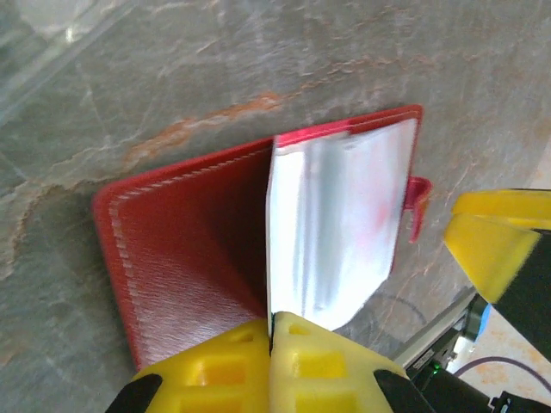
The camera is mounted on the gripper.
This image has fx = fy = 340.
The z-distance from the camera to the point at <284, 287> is 0.138 metres.
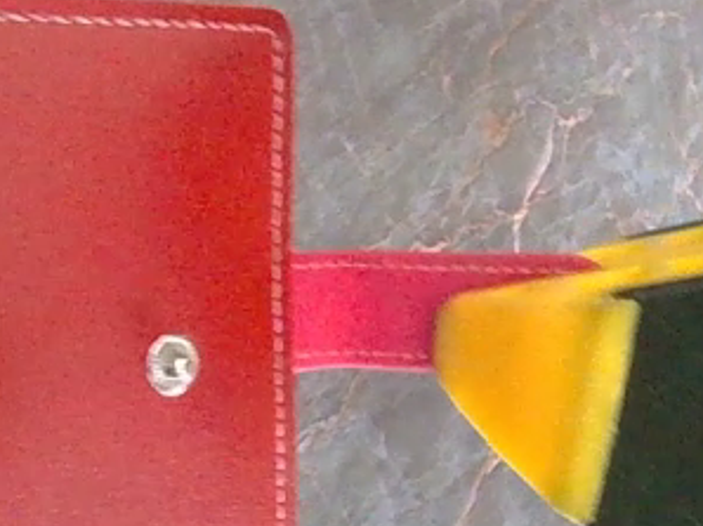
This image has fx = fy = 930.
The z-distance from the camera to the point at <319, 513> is 0.199 metres.
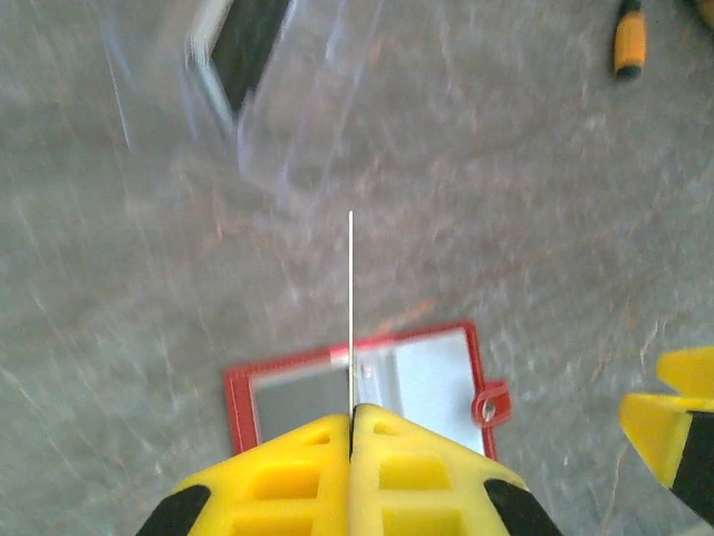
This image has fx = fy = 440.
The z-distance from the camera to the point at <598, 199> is 0.351 metres.
